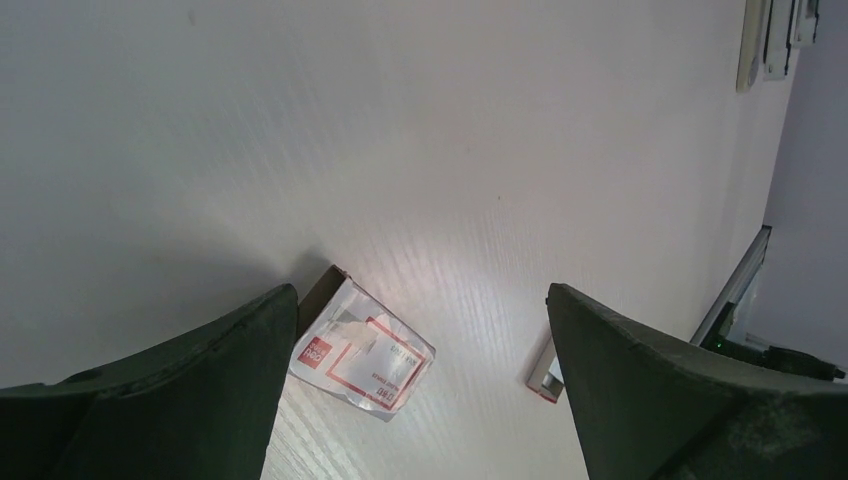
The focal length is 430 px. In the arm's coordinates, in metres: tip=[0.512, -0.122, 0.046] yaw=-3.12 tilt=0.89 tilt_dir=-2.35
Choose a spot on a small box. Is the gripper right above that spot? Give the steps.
Small box: pixel (363, 357)
Going straight down, the gripper lands at: (368, 268)
Offset right in the picture: about -0.012 m
Offset up in the picture: about -0.030 m
Picture right, in the arm's axes = (cos(yaw), sin(yaw)) = (cos(-3.12), sin(-3.12)) = (-1.000, -0.022)
Picture up, in the arm's axes = (-sin(yaw), cos(yaw)) = (0.022, -1.000)
Move = offset right * picture right + offset up * picture up = -0.012 * (-1.000, -0.022) + (-0.030) * (0.022, -1.000) = (0.011, 0.030) m
New position = tip + move = (0.512, -0.122) + (0.011, 0.030) = (0.523, -0.092) m
Length of the move = sqrt(0.011^2 + 0.030^2) = 0.032 m
Lined up (within 0.02 m)? 0.032 >= 0.02, so no
